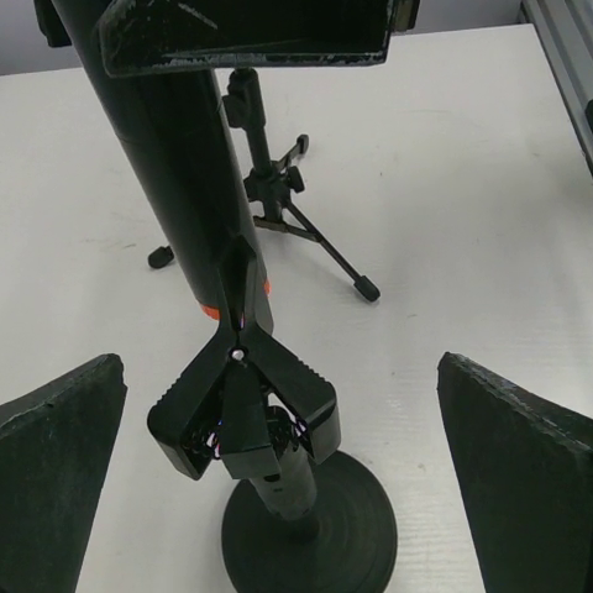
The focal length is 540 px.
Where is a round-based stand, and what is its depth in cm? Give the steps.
Position in the image: (279, 562)
Edge pixels: (224, 522), (394, 522)
Size in the image = 394 - 224 = 170 px
Real size: about 10.7 cm
Depth = focal length * real size / size in the image = 540 * 10.7 / 170 = 34.0 cm
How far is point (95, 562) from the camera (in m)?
0.347
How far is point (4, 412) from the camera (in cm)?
9.9
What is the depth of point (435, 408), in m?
0.377
